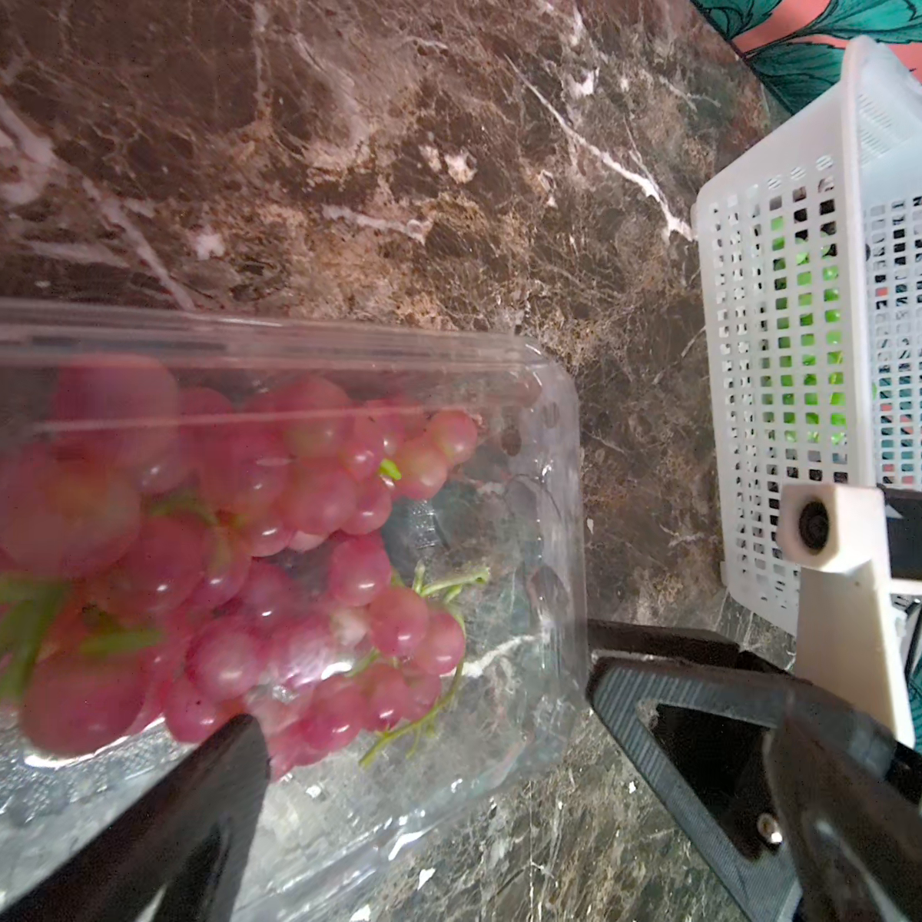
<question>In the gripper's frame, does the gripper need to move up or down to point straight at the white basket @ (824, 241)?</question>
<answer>It's up in the gripper's frame.</answer>
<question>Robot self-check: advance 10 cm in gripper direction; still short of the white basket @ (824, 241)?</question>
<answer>Yes</answer>
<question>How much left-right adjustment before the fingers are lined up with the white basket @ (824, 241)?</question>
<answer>For the white basket @ (824, 241): 16.5 cm right.</answer>
